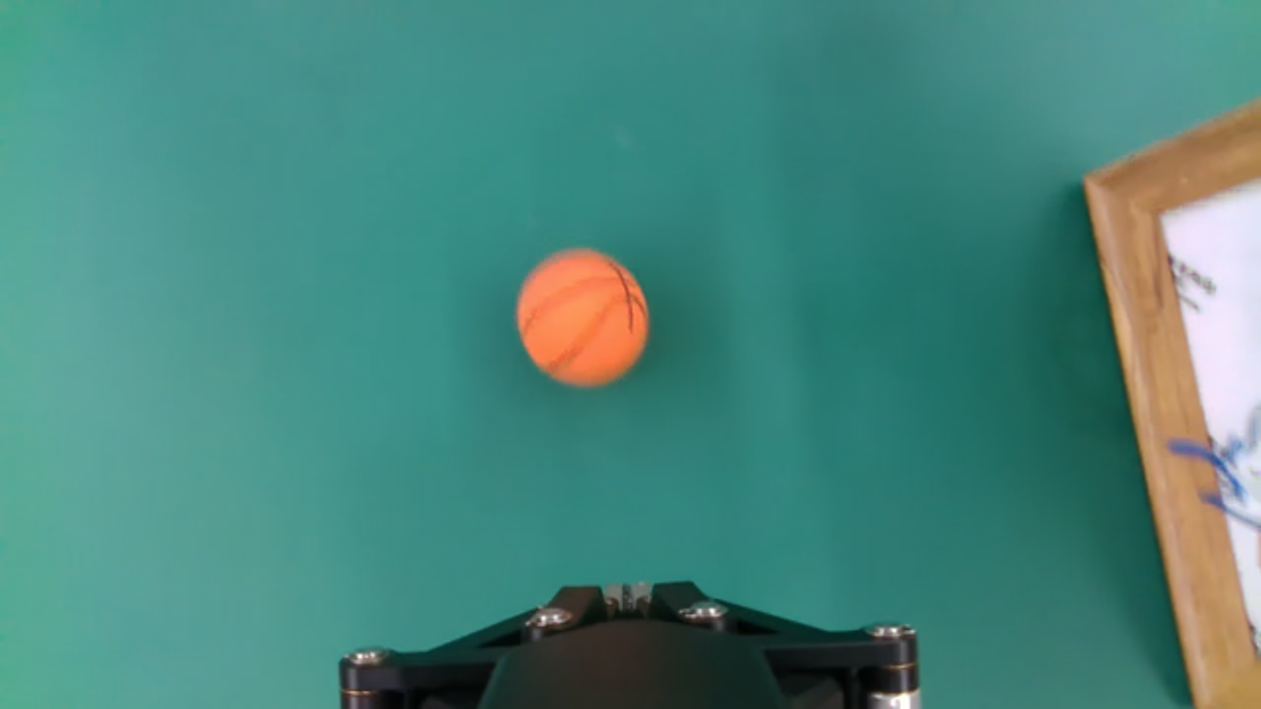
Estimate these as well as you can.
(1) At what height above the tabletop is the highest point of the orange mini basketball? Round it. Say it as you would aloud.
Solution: Six centimetres
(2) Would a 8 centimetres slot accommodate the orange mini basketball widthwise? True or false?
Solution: True
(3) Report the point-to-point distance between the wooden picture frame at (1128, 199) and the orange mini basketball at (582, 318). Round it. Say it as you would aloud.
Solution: Twenty-seven centimetres
